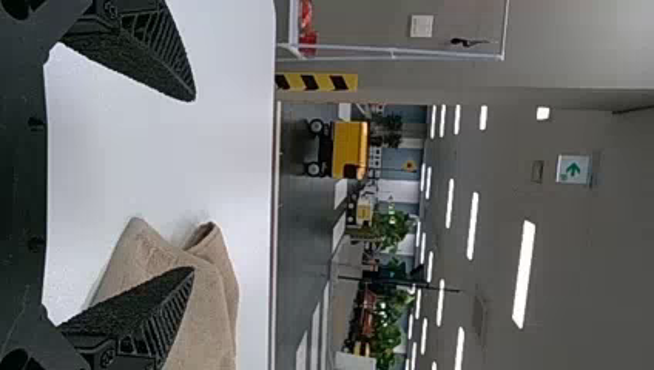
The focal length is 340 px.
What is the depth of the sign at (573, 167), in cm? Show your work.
Physical size ≈ 23.0 cm
Endpoints: (573, 156), (573, 184)
Size in the image = 184 - 156 = 28 px
Depth = focal length * physical size / size in the image = 340 * 23.0 / 28 = 279.3 cm
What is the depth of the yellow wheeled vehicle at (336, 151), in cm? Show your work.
Physical size ≈ 69.5 cm
Endpoints: (335, 178), (338, 122)
Size in the image = sqrt((338 - 335)^2 + (178 - 122)^2) = 56 px
Depth = focal length * physical size / size in the image = 340 * 69.5 / 56 = 422.0 cm
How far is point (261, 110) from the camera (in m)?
0.565
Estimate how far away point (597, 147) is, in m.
2.704
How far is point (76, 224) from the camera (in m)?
0.245
